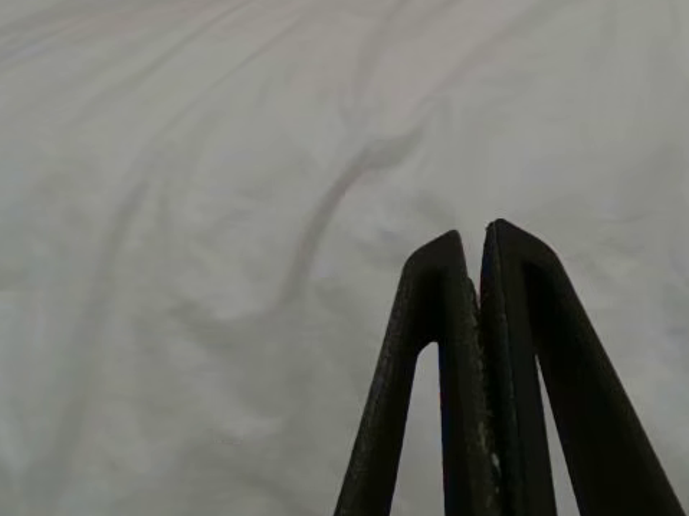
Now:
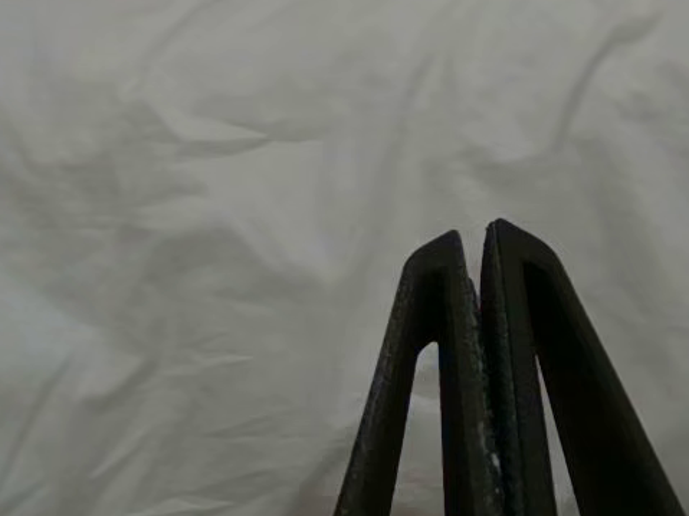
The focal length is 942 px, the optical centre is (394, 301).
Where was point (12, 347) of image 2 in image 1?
out of view
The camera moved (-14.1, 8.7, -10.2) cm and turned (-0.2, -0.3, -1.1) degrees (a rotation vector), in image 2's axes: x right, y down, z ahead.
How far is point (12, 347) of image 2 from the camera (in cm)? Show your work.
Match in image 1: out of view, so can't triangulate
Depth ~ 58.9 cm
